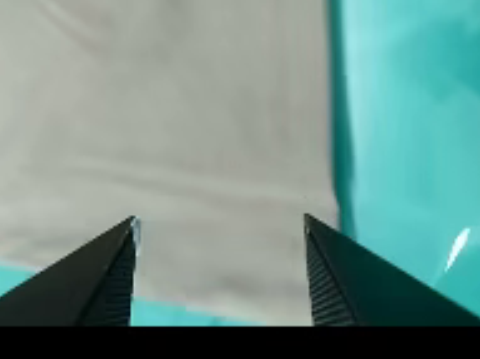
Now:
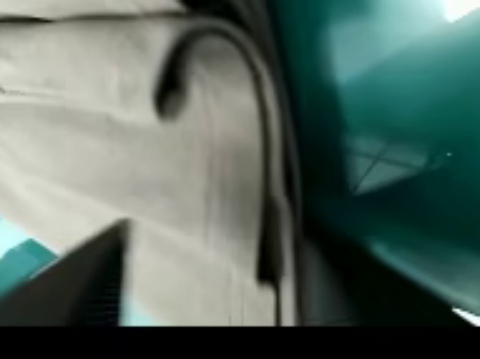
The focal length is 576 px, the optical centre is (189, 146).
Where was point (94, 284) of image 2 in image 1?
on the gripper
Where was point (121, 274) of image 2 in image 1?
on the gripper
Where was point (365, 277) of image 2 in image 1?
on the gripper
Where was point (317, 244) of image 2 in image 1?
on the gripper
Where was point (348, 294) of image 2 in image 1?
on the gripper
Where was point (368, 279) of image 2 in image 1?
on the gripper
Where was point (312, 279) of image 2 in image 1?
on the gripper
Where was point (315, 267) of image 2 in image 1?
on the gripper
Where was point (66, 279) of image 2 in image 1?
on the gripper
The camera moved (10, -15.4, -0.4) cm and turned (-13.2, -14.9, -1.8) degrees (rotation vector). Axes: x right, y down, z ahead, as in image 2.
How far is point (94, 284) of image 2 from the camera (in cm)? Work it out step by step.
Same point in image 1: it moves with the camera, so can't triangulate
Depth ≈ 12.7 cm
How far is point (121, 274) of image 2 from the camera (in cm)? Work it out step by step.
Same point in image 1: it moves with the camera, so can't triangulate
Depth ≈ 15.0 cm
